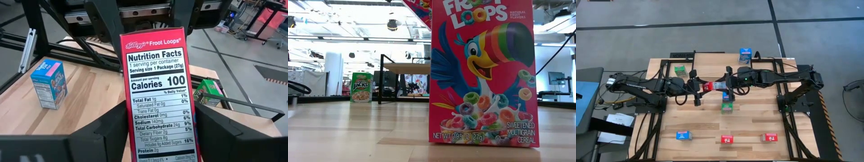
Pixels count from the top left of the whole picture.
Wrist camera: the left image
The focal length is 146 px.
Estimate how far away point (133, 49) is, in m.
0.093
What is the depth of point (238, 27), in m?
4.099
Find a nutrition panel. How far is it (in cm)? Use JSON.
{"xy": [136, 134], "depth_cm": 9.0}
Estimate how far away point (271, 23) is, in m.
4.085
